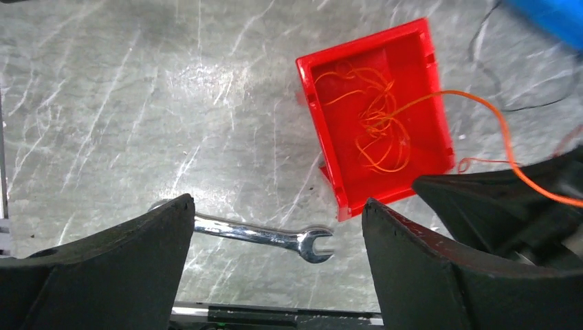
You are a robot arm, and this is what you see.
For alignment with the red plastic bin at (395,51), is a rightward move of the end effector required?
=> Yes
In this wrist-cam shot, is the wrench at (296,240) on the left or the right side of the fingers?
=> Right
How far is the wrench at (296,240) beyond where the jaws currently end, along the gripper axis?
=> Roughly 8.0 cm
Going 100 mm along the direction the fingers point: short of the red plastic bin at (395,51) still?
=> Yes
